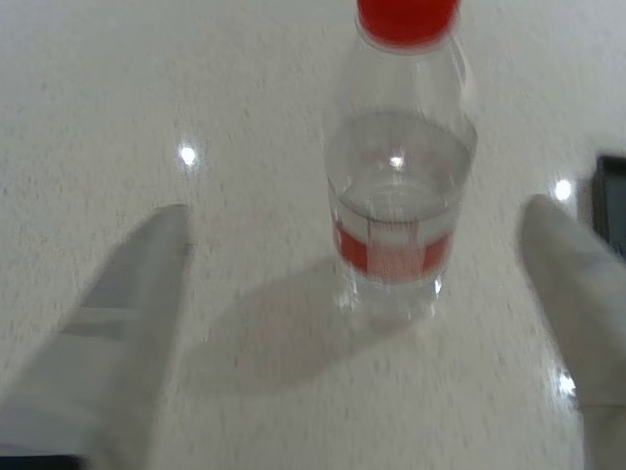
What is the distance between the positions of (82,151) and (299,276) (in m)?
0.206

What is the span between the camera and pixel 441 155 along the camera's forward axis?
0.217 metres

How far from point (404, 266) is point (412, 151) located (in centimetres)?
6.9

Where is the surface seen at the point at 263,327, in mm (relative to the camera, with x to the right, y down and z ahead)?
(-31, 57, 330)

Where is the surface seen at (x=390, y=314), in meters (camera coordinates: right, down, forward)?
(0.045, 0.048, 0.324)

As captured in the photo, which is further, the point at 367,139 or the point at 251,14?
the point at 251,14

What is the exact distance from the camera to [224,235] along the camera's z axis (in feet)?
1.209

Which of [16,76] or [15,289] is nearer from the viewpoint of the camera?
[15,289]

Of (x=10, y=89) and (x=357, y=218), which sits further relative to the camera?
(x=10, y=89)

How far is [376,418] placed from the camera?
296mm

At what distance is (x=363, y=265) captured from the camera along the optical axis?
26.9 cm

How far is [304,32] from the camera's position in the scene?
474 millimetres

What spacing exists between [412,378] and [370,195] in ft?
0.431

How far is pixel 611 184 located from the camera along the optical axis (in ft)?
1.171

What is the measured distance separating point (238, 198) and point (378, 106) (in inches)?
7.99

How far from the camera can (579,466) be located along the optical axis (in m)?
0.276

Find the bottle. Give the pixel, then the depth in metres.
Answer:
(401,152), 0.211 metres

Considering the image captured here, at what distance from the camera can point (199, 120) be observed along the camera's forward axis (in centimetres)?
42.8
